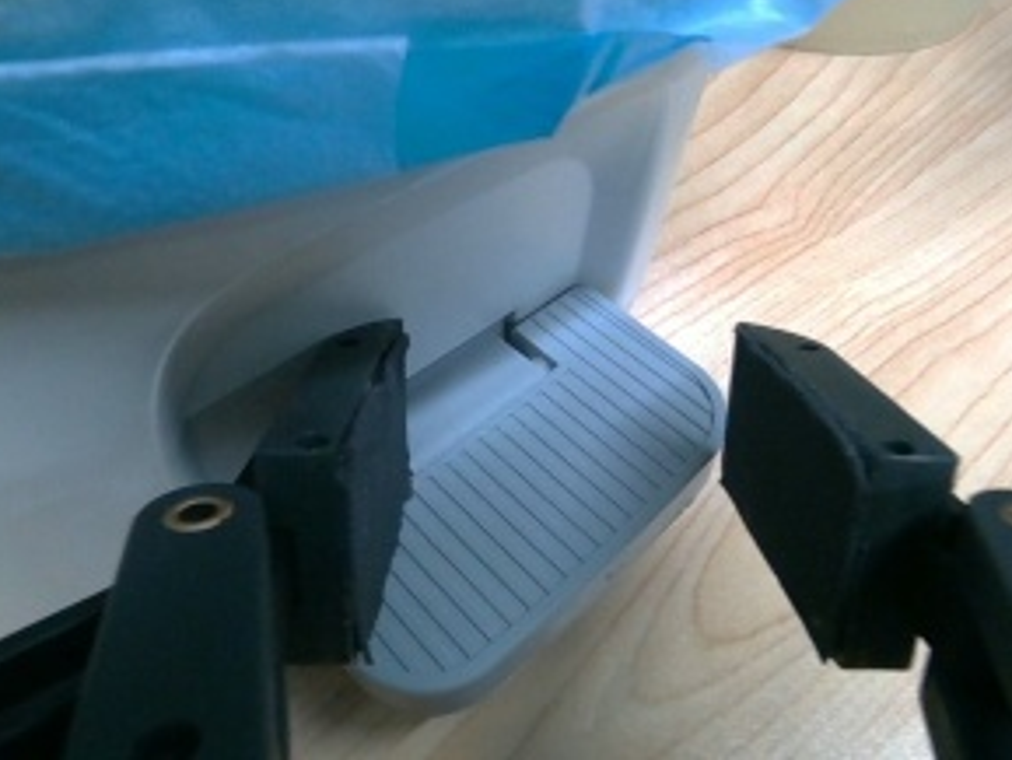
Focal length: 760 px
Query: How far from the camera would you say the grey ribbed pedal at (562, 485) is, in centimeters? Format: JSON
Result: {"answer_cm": 9.5}
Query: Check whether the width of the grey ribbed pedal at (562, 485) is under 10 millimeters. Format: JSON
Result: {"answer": false}
